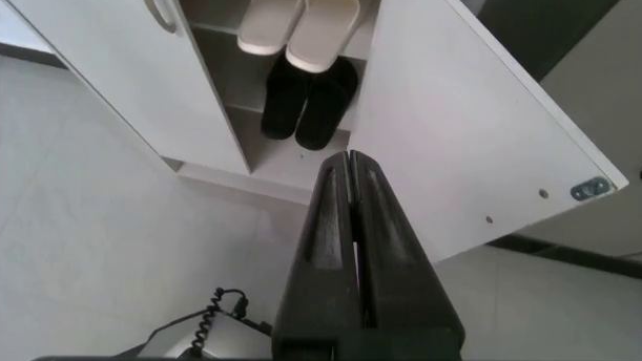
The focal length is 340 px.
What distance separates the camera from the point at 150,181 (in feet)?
3.335

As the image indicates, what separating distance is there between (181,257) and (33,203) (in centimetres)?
48.8

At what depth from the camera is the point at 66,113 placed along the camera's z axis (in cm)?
108.8

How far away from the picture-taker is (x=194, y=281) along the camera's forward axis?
36.56 inches

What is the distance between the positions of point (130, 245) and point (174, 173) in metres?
0.232

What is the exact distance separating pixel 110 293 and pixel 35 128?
0.607 m

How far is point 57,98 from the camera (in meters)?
1.096

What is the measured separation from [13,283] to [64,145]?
1.371 feet

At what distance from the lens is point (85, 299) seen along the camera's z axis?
92.7cm

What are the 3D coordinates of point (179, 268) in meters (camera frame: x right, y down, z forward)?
(-0.389, 0.241, 0.939)

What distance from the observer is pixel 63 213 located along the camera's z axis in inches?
38.96

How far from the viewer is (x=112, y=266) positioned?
94.5cm

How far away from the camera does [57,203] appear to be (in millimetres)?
1002

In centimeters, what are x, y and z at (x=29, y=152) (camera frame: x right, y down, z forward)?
(-90.8, -8.7, 106.7)
